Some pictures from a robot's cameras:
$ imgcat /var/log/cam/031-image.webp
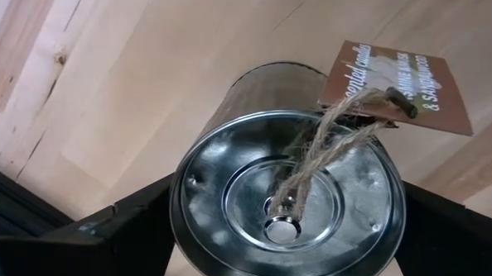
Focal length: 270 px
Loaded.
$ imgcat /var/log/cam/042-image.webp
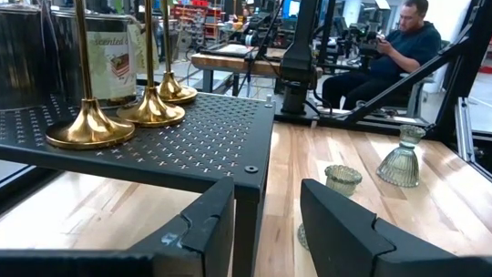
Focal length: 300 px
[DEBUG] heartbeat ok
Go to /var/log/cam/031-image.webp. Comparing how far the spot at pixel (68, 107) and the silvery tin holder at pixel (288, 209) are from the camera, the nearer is the silvery tin holder at pixel (288, 209).
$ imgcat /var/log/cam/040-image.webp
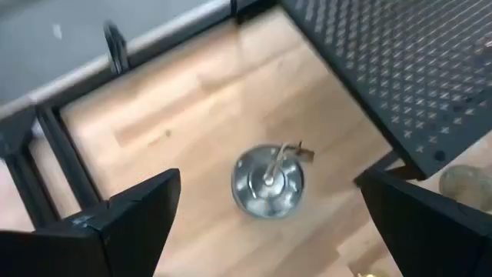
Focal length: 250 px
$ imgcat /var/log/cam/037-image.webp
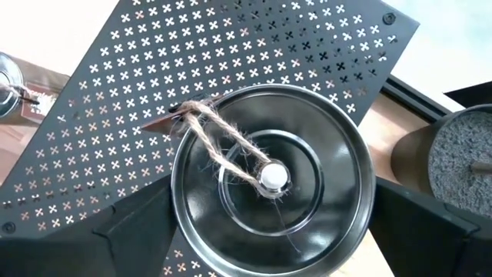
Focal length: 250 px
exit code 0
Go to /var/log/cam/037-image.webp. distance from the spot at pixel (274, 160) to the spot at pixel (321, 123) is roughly 22 millimeters
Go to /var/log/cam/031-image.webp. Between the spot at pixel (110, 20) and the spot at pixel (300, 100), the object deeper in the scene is the spot at pixel (110, 20).
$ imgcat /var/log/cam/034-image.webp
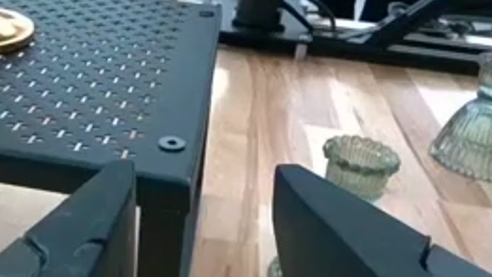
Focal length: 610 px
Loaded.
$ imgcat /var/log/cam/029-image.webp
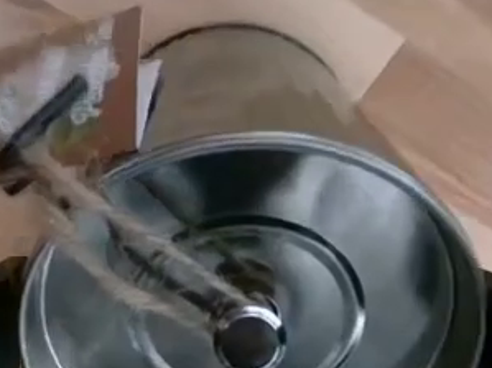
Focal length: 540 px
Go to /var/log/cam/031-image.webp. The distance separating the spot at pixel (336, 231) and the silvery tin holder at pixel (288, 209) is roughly 21 millimeters.
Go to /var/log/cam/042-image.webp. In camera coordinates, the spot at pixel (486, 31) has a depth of 715 millimeters.
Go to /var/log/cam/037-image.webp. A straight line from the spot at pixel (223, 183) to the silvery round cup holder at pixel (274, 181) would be 19 millimeters long.
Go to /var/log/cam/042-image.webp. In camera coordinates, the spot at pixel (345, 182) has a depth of 348 millimeters.
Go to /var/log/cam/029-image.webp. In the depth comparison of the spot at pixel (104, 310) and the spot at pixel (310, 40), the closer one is the spot at pixel (104, 310).
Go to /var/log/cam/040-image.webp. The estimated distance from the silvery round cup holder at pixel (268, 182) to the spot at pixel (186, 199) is 136 millimeters.
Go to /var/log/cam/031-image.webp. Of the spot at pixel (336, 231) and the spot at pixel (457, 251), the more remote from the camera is the spot at pixel (336, 231).
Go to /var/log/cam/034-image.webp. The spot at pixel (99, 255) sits 70 millimeters from the camera.
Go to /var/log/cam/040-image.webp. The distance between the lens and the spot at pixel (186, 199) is 368 millimeters.
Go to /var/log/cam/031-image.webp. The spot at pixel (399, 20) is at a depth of 159 millimeters.
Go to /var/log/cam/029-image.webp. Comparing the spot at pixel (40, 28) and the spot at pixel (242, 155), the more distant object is the spot at pixel (40, 28).
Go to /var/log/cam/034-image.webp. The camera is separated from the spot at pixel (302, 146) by 608 millimeters.
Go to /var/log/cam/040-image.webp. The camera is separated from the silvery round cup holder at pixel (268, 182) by 306 millimeters.
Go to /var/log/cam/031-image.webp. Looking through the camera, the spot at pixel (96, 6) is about 172 millimeters away.
